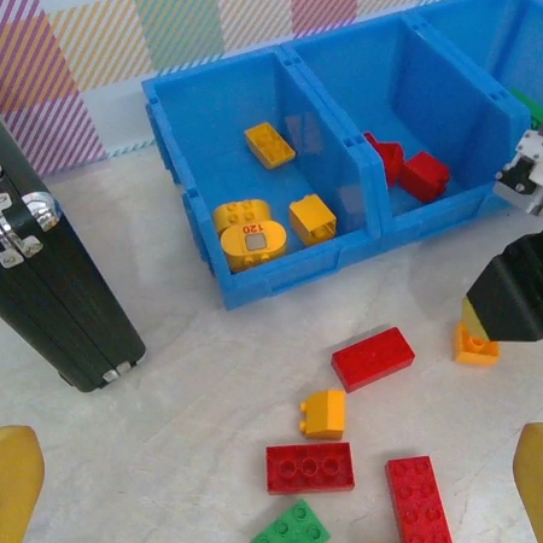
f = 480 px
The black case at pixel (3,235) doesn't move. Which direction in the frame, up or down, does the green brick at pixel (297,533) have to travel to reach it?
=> up
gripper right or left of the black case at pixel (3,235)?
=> right
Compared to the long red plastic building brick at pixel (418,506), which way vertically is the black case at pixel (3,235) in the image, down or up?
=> up
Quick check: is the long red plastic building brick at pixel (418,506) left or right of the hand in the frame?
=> right
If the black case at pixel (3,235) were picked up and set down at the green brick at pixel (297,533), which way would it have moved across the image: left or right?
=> right
